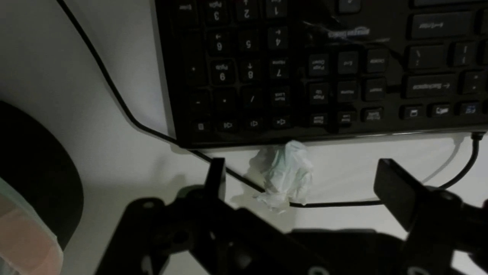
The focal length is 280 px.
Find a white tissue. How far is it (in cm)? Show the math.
Pixel: (287, 174)
Opposite edges: (284, 145), (284, 211)
Apparent size = 211 - 145 = 66 px
Actual size ≈ 4.9 cm
Distance = focal length · actual size / apparent size = 280 · 4.9 / 66 = 20.8 cm
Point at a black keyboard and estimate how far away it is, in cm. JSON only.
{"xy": [300, 70], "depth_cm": 18.7}
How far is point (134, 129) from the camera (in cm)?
22.8
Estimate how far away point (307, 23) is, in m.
0.178
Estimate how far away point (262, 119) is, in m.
0.197
